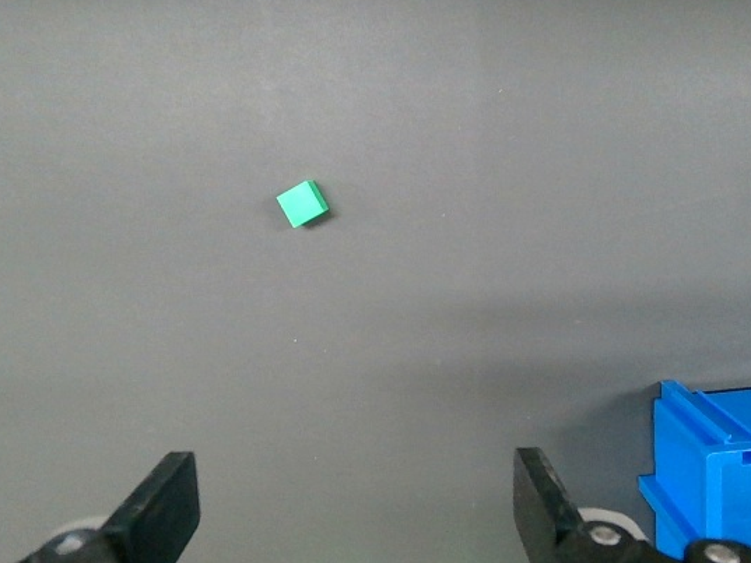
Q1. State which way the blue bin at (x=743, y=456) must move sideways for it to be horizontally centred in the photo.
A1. Left.

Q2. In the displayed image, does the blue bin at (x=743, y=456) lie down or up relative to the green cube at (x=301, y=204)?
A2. Down.

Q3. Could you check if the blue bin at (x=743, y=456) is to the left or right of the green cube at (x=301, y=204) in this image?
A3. Right.

